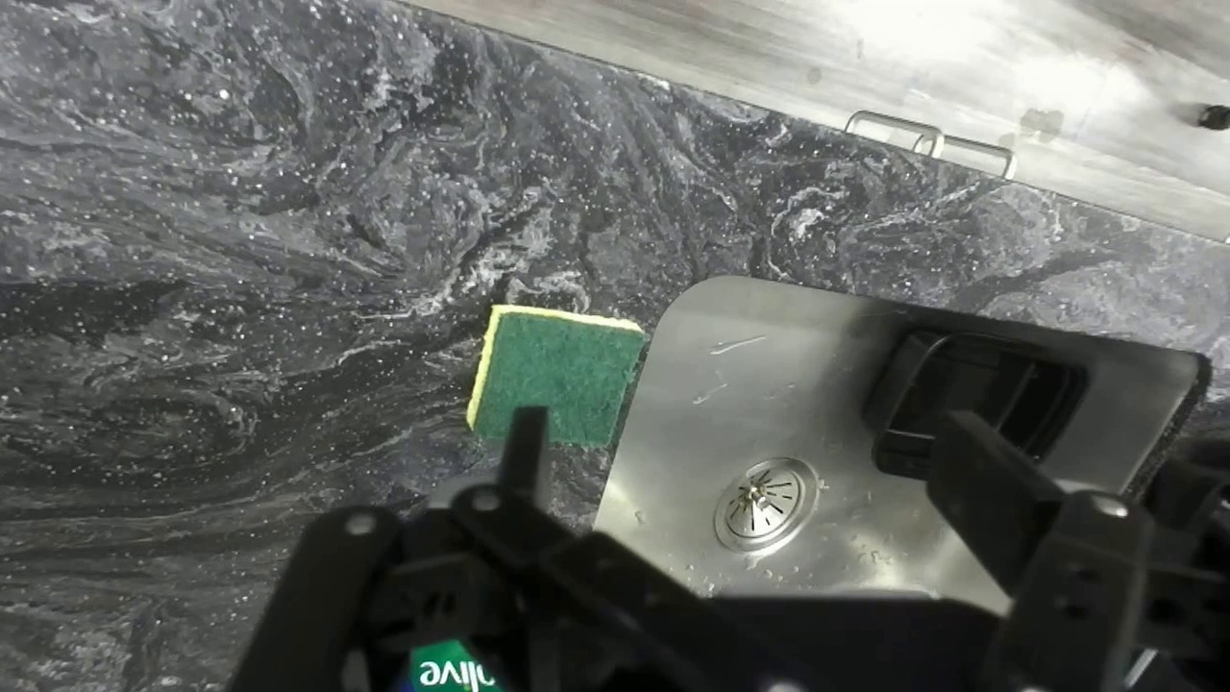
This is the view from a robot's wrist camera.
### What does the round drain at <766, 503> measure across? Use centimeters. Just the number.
11.3

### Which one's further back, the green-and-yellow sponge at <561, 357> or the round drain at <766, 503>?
round drain

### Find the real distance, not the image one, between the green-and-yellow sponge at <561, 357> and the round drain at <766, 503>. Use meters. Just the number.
0.425

